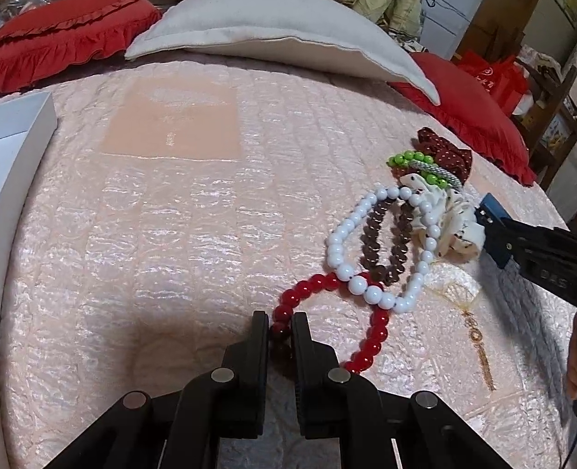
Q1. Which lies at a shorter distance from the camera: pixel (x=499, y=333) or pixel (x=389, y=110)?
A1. pixel (x=499, y=333)

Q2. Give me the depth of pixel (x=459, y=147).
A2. 369 mm

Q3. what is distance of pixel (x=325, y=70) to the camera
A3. 357 mm

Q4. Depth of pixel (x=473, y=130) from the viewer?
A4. 413 mm

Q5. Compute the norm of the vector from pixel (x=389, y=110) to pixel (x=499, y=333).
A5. 314 mm

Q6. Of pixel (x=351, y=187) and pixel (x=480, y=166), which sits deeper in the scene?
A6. pixel (x=480, y=166)

